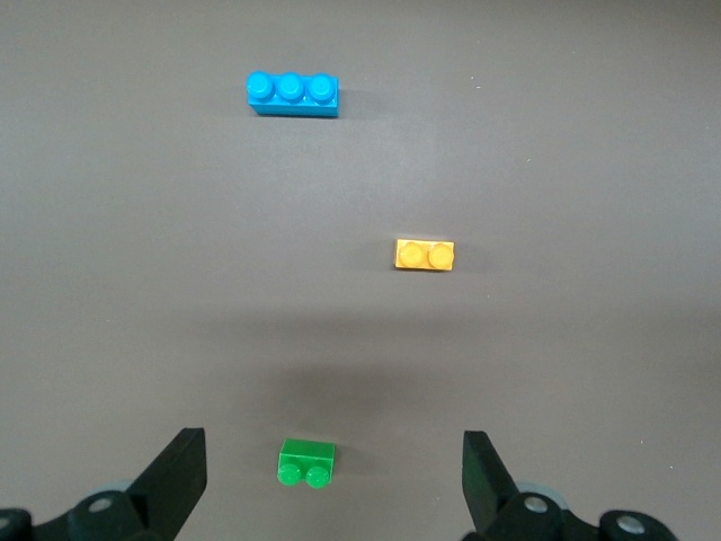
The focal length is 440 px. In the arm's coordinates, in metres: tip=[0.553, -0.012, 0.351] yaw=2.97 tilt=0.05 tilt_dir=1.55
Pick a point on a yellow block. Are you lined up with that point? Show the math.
Yellow block: pixel (414, 254)
Going straight down, the gripper lands at: (353, 287)
Error right in the picture ≈ 0.067 m
Error up in the picture ≈ 0.042 m
Picture right, in the arm's axes = (cos(yaw), sin(yaw)) = (cos(2.97), sin(2.97)) = (-0.985, 0.171)
Picture up, in the arm's axes = (-sin(yaw), cos(yaw)) = (-0.171, -0.985)
Move = error right · picture right + error up · picture up = 0.067 · (-0.985, 0.171) + 0.042 · (-0.171, -0.985) = (-0.073, -0.030) m
Target = tip + move = (0.553, -0.012) + (-0.073, -0.030) = (0.480, -0.042) m
Length of the move = √((-0.073)² + (-0.030)²) = 0.079 m
Lined up (within 0.02 m)? 0.079 ≥ 0.02, so no
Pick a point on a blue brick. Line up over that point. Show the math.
Blue brick: pixel (288, 95)
Going straight down, the gripper lands at: (353, 287)
Error right in the picture ≈ -0.061 m
Error up in the picture ≈ 0.210 m
Picture right, in the arm's axes = (cos(yaw), sin(yaw)) = (cos(2.97), sin(2.97)) = (-0.985, 0.171)
Picture up, in the arm's axes = (-sin(yaw), cos(yaw)) = (-0.171, -0.985)
Move = error right · picture right + error up · picture up = -0.061 · (-0.985, 0.171) + 0.210 · (-0.171, -0.985) = (0.024, -0.217) m
Target = tip + move = (0.553, -0.012) + (0.024, -0.217) = (0.577, -0.229) m
Length of the move = √(0.024² + (-0.217)²) = 0.218 m
Lined up before moving (within 0.02 m)? 0.218 ≥ 0.02, so no
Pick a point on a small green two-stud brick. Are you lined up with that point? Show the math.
Small green two-stud brick: pixel (304, 459)
Going straight down, the gripper lands at: (353, 287)
Error right in the picture ≈ -0.059 m
Error up in the picture ≈ -0.191 m
Picture right, in the arm's axes = (cos(yaw), sin(yaw)) = (cos(2.97), sin(2.97)) = (-0.985, 0.171)
Picture up, in the arm's axes = (-sin(yaw), cos(yaw)) = (-0.171, -0.985)
Move = error right · picture right + error up · picture up = -0.059 · (-0.985, 0.171) + (-0.191) · (-0.171, -0.985) = (0.091, 0.178) m
Target = tip + move = (0.553, -0.012) + (0.091, 0.178) = (0.644, 0.166) m
Length of the move = √(0.091² + 0.178²) = 0.200 m
Lined up (within 0.02 m)? 0.200 ≥ 0.02, so no
